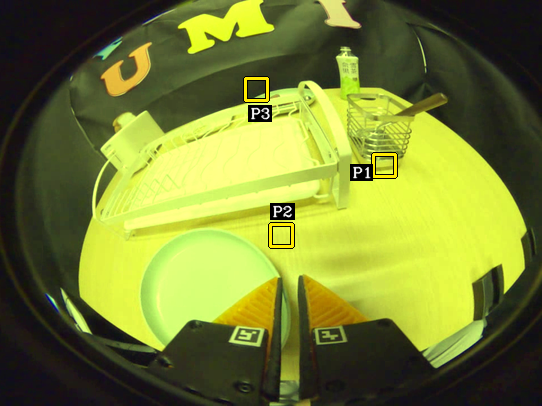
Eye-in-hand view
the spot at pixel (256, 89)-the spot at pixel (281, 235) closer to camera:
The spot at pixel (281, 235).
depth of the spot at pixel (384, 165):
0.222 m.
